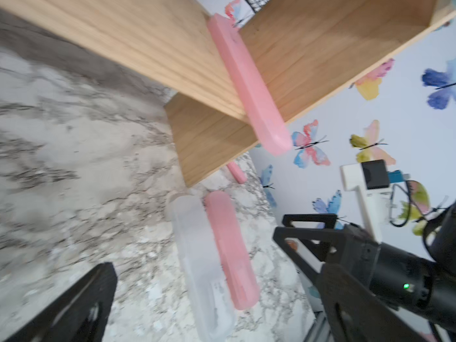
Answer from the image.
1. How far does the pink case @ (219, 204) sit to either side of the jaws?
From here, 0.6 cm to the right.
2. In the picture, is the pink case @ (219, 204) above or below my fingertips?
The pink case @ (219, 204) appears above the fingertips in the picture.
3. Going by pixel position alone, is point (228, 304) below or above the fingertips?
Point (228, 304) appears below the fingertips in the photo.
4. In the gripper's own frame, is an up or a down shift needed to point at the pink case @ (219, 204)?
It's down in the gripper's frame.
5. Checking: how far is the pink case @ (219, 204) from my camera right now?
That's 48.7 cm.
